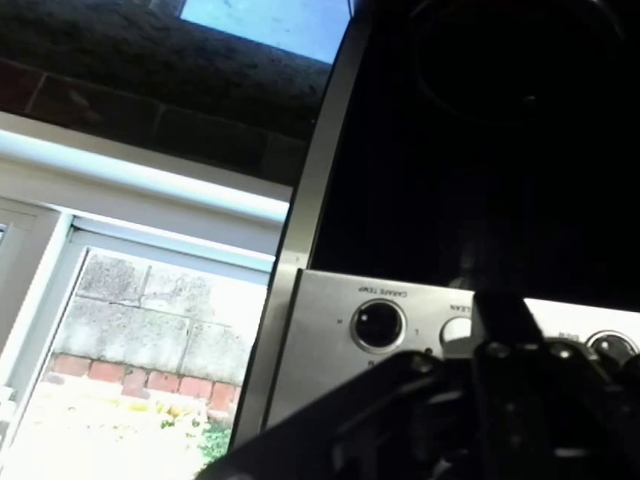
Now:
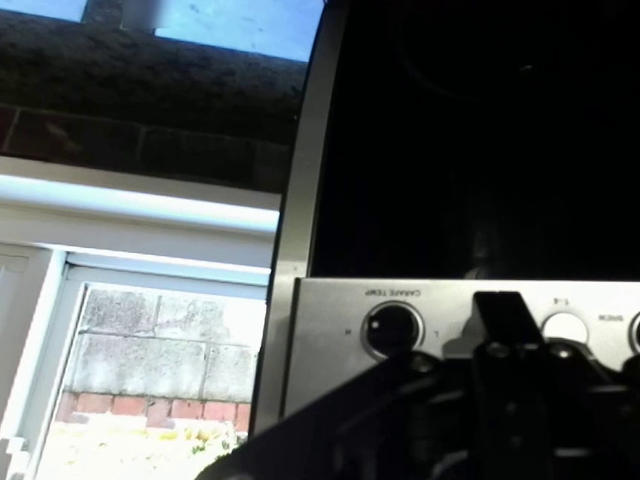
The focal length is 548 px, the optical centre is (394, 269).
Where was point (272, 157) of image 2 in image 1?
[282, 149]
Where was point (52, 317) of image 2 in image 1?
[52, 277]
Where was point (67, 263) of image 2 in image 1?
[72, 227]
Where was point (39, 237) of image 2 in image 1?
[50, 199]
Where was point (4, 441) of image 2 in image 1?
out of view
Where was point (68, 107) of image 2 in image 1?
[92, 77]
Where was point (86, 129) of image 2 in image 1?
[106, 101]
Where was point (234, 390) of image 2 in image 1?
[213, 369]
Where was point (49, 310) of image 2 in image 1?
[50, 270]
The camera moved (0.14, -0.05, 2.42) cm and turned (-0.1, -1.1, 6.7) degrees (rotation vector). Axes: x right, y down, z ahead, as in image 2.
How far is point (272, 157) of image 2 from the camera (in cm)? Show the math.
Same point in image 1: (282, 149)
Lens distortion: small
With the camera's turn undone = (282, 149) rotated by (0.1, 1.1, -6.7) degrees = (280, 162)
Parallax in x = 280 - 272 = 8 px, too small to triangulate
Estimated depth: about 50.6 cm
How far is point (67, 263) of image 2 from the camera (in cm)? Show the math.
Same point in image 1: (72, 227)
Lens distortion: small
With the camera's turn undone = (72, 227) rotated by (0.1, 1.1, -6.7) degrees = (83, 263)
Parallax in x = 83 - 67 = 16 px
Pixels from centre = 83 - 394 = -311 px
Depth = (focal length * move right - pixels from centre * move ahead) / parallax = (548 * 0.14 - (-311) * 2.42) / 16 = (76.72 - (-752.62)) / 16 = 829.34 / 16 = 51.8 cm
